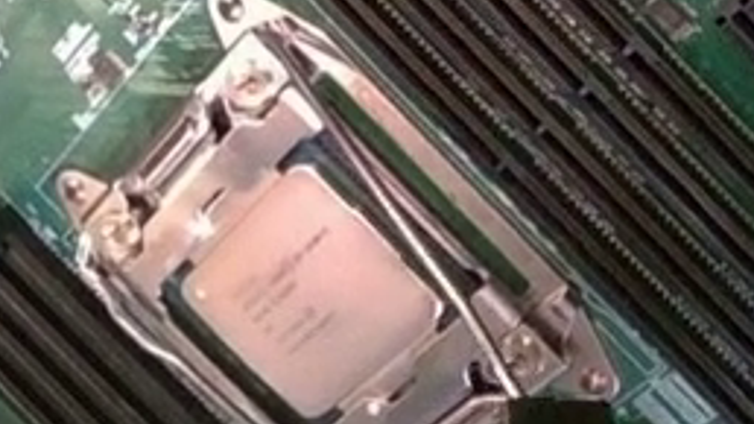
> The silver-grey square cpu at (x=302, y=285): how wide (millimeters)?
39 mm or so.
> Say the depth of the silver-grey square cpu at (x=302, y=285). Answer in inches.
Around 8.5 in.
